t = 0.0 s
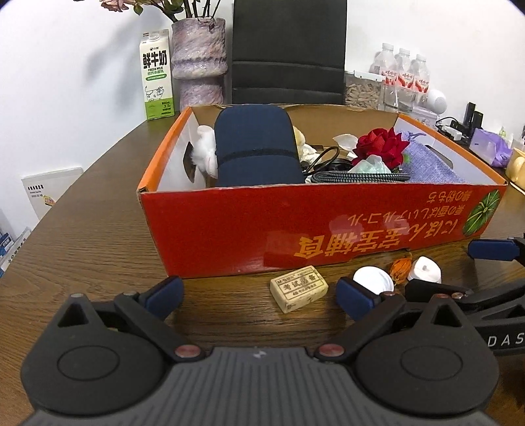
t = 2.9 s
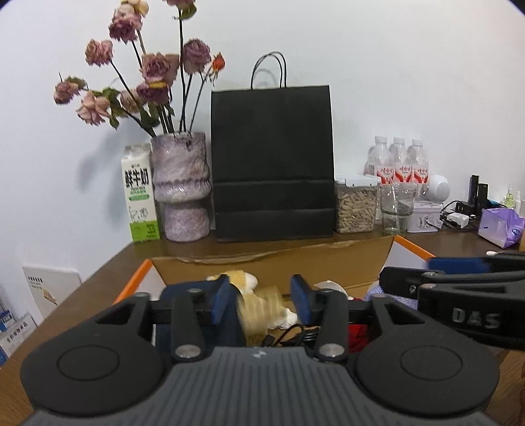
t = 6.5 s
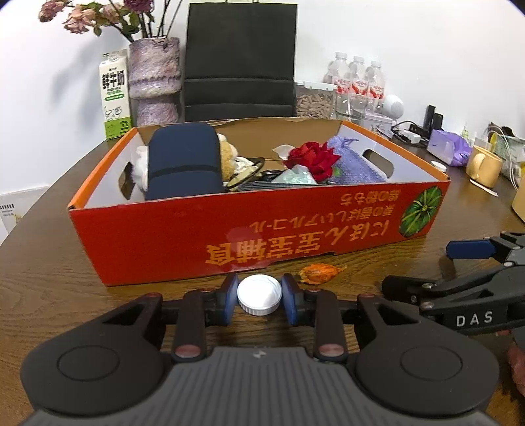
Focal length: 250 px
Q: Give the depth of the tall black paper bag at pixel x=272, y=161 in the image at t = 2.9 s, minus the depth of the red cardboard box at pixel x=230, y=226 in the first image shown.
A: 35.8 cm
